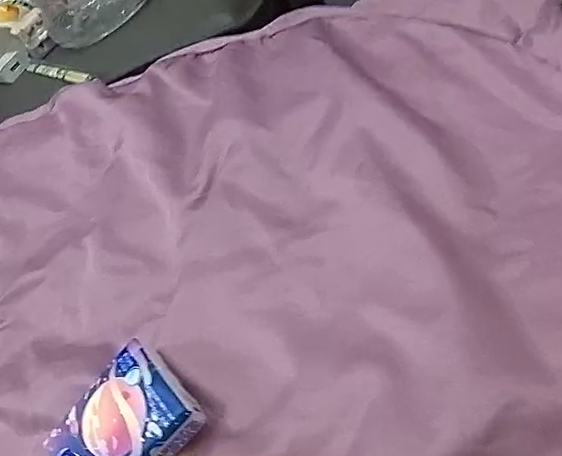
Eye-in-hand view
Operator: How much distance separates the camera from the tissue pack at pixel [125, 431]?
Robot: about 250 millimeters
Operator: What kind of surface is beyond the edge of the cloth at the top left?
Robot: It is a dark grey surface with a few small items on it.
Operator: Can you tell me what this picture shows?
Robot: A wrinkled mauve cloth fills most of the view, with a small dark blue packet with a peach-coloured design lying on it near the bottom left, and a few other items on a dark surface at the top left.
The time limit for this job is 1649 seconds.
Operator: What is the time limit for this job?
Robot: 1649 seconds
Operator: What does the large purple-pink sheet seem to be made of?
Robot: It seems to be made of soft, thin woven fabric.
